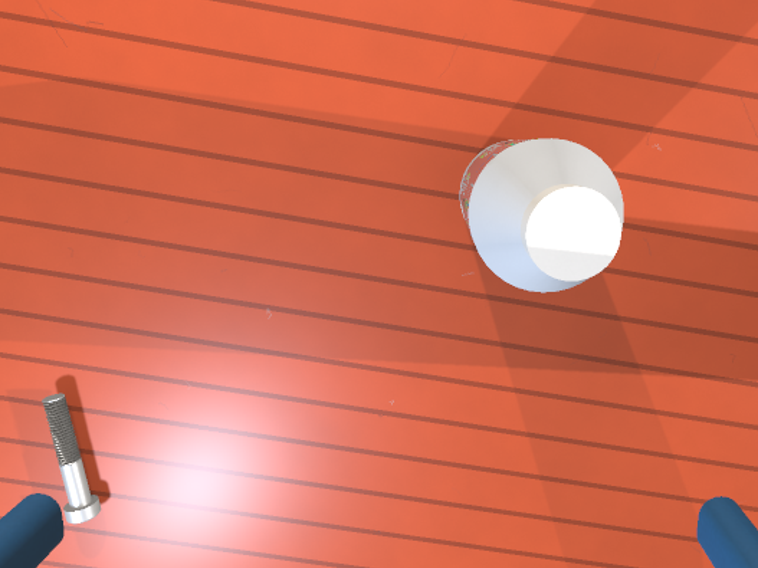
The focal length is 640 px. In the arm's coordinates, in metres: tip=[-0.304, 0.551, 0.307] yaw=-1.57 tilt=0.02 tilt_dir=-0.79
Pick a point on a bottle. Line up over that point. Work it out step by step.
Bottle: pixel (551, 222)
Spot straight below the gripper: (419, 254)
Gap right in the image ≈ 0.045 m
Gap up in the image ≈ 0.037 m
Image right, in the arm's axes = (cos(yaw), sin(yaw)) = (cos(-1.57), sin(-1.57)) = (0.001, -1.000)
Image up, in the arm's axes = (-sin(yaw), cos(yaw)) = (1.000, 0.001)
Move = gap right * image right + gap up * image up = 0.045 * (0.001, -1.000) + 0.037 * (1.000, 0.001) = (0.037, -0.045) m
Target = tip + move = (-0.304, 0.551) + (0.037, -0.045) = (-0.267, 0.506) m
Distance to move = sqrt(0.037^2 + (-0.045)^2) = 0.058 m
Already lined up (within 0.02 m)? 0.058 >= 0.02, so no
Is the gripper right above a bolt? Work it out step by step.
Bolt: pixel (69, 462)
Spot straight below the gripper: (419, 254)
Gap right in the image ≈ -0.203 m
Gap up in the image ≈ -0.122 m
Image right, in the arm's axes = (cos(yaw), sin(yaw)) = (cos(-1.57), sin(-1.57)) = (0.001, -1.000)
Image up, in the arm's axes = (-sin(yaw), cos(yaw)) = (1.000, 0.001)
Move = gap right * image right + gap up * image up = -0.203 * (0.001, -1.000) + (-0.122) * (1.000, 0.001) = (-0.122, 0.203) m
Target = tip + move = (-0.304, 0.551) + (-0.122, 0.203) = (-0.426, 0.754) m
Distance to move = sqrt((-0.122)^2 + 0.203^2) = 0.237 m
Lined up (within 0.02 m)? 0.237 >= 0.02, so no
